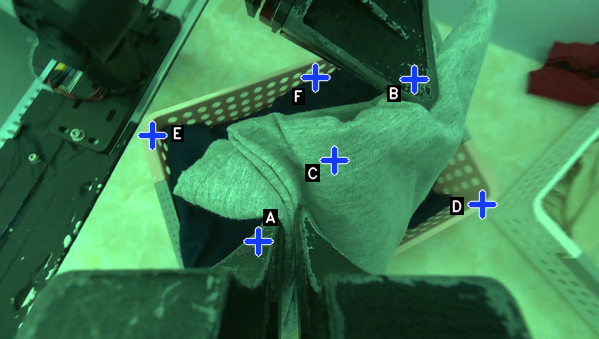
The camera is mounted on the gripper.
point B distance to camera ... 13.9 cm
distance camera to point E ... 27.6 cm
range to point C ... 14.0 cm
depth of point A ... 9.8 cm
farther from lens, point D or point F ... point F
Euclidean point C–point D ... 22.6 cm
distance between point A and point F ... 27.7 cm
